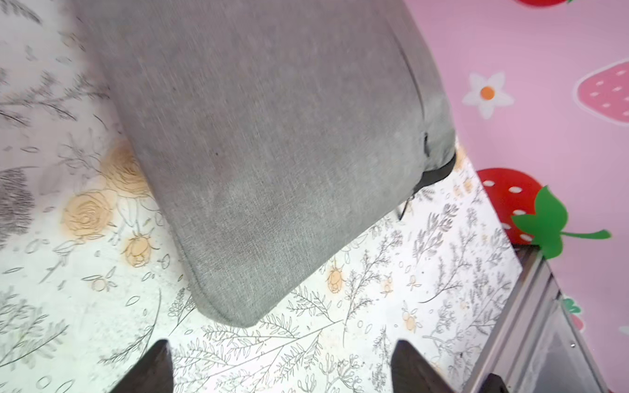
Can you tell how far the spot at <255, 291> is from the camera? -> 20.5 cm
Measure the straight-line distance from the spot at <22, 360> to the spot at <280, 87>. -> 21.2 cm
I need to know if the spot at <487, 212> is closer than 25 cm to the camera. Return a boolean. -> false
